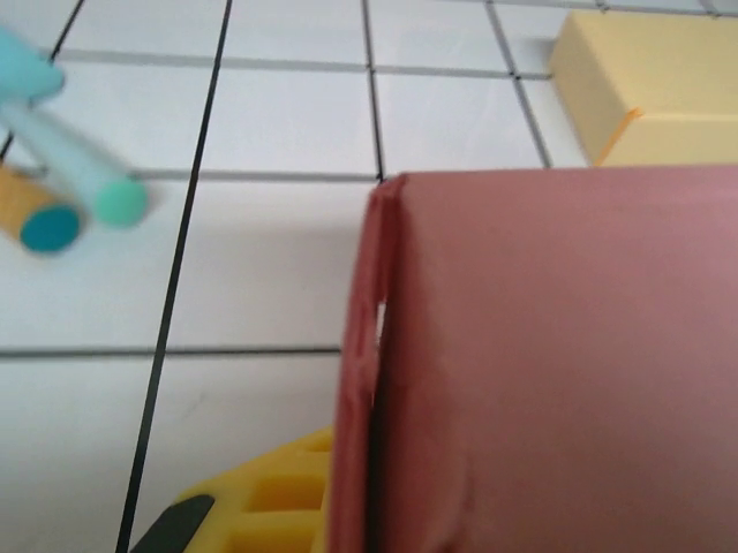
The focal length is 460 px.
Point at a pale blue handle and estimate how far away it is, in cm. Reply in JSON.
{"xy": [113, 196], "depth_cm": 19.9}
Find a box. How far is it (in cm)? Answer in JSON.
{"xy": [647, 81], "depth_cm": 25.1}
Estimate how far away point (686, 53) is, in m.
0.268
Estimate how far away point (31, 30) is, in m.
0.293
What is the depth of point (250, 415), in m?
0.178
